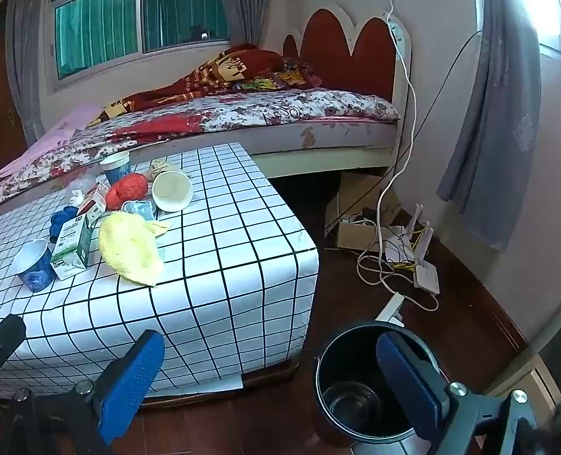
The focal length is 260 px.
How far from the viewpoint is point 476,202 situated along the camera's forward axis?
1.920ft

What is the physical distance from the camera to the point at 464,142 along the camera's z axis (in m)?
0.59

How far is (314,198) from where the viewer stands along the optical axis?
4.254 feet

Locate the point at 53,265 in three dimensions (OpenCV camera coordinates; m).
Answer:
(-0.329, 0.044, 0.268)

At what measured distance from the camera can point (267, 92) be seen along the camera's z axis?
4.409 feet

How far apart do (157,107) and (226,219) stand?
117.1 cm

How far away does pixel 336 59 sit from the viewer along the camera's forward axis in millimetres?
1230

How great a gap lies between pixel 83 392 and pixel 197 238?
0.996ft

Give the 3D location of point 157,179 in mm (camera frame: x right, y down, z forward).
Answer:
(-198, -83, 386)

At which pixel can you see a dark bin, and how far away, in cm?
[355,389], 54.8 cm

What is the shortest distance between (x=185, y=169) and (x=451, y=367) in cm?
92.4

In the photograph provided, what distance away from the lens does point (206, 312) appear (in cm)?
30.0

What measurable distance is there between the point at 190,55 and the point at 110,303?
2.17 m

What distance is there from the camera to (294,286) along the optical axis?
338 mm

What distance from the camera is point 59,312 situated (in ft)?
0.78

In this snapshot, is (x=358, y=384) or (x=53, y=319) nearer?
(x=53, y=319)

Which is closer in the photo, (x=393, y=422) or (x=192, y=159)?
(x=393, y=422)
